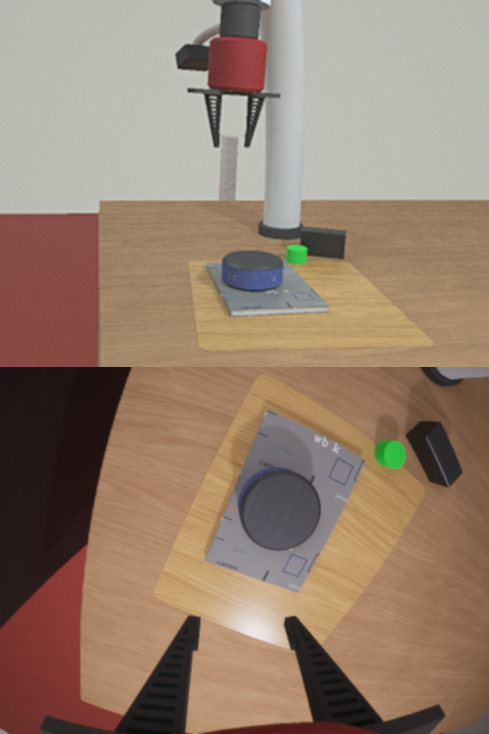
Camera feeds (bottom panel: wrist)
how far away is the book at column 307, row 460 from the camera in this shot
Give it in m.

0.280 m.

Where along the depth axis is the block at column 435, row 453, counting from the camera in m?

0.249 m.

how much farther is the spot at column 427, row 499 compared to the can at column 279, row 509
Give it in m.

0.053 m.

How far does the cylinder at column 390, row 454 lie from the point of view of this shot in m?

0.267 m.

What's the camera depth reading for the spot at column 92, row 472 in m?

0.828 m.

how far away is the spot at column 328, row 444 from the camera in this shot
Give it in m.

0.274 m.

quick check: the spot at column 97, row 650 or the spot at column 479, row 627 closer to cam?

The spot at column 97, row 650.

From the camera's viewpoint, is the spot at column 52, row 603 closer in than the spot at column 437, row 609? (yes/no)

No.

